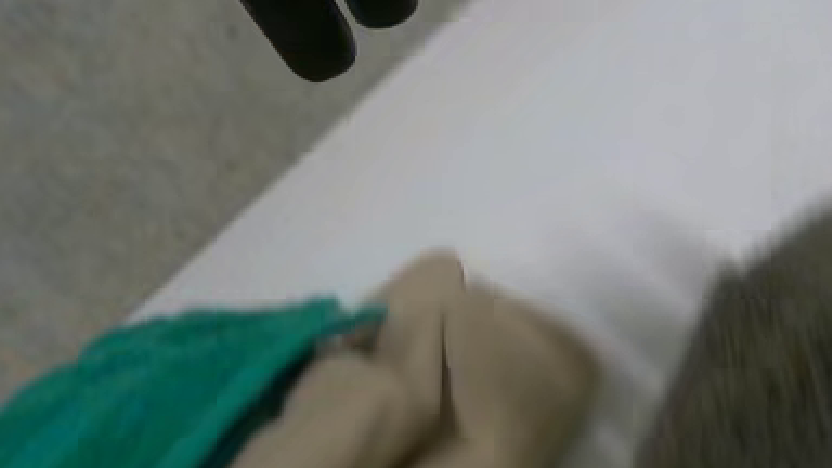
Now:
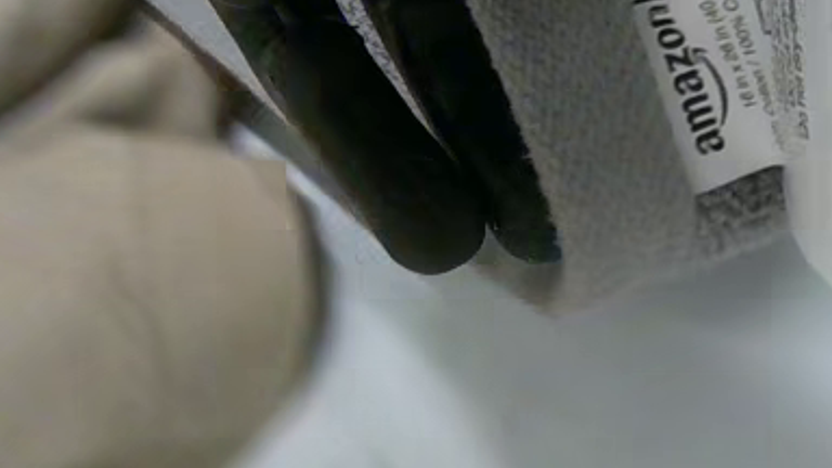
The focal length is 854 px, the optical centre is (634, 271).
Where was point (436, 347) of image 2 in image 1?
out of view
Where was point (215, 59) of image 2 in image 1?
[522, 465]
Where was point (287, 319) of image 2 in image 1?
out of view
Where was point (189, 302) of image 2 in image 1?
out of view
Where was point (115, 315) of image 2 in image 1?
out of view
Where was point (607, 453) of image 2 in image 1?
out of view
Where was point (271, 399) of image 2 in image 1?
out of view
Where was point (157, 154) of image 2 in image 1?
out of view
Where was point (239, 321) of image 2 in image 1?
out of view
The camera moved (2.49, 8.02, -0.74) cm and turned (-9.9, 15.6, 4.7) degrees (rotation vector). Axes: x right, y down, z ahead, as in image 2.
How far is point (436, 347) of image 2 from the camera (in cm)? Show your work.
Match in image 1: out of view, so can't triangulate
Depth by eye ≈ 18.8 cm
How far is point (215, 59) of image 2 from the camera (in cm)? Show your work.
Match in image 1: (522, 465)
Lens distortion: small
With the camera's turn undone = (522, 465) rotated by (9.9, -15.6, -4.7) degrees = (288, 341)
Disparity in y = 341 − 59 = 282 px
Pixels from centre = 341 − 271 = 70 px
Depth = (focal length × move down − pixels from centre × move ahead) ÷ disparity = (854 × 8.02 − 70 × (-0.74)) ÷ 282 = (6849.08 − (-51.8)) ÷ 282 = 6900.88 ÷ 282 = 24.5 cm
